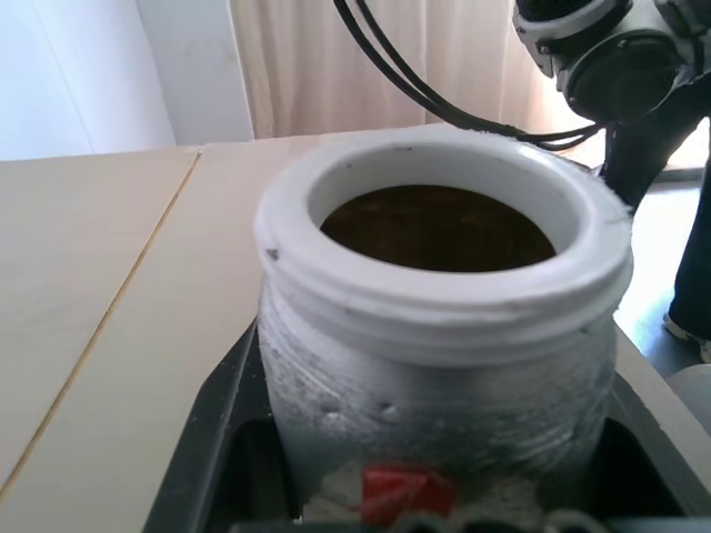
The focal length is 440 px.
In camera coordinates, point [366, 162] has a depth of 2.5 inches.
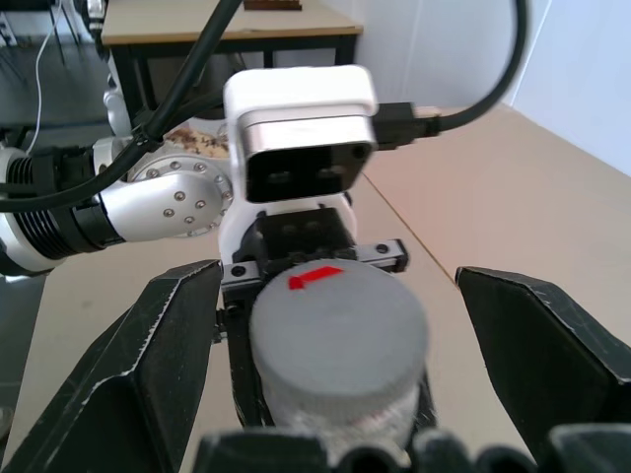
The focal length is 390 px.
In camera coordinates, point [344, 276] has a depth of 4.8 inches.
